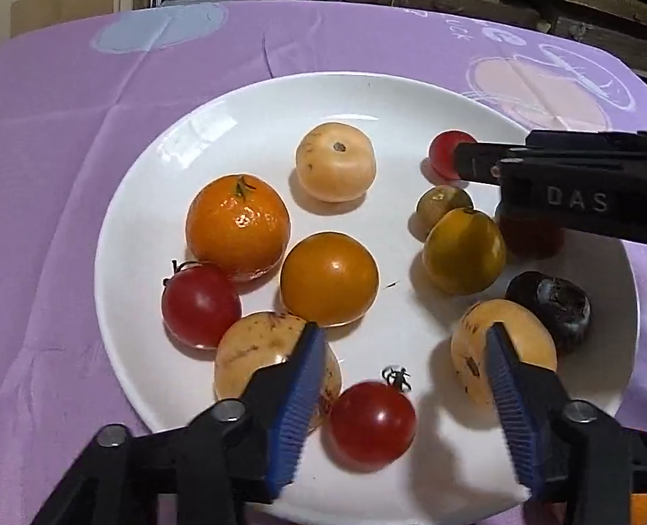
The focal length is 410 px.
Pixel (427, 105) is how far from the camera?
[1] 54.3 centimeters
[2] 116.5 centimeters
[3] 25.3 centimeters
3
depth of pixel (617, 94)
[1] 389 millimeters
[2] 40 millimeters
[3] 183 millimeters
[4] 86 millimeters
1
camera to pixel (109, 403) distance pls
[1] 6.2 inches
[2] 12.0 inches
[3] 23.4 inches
1
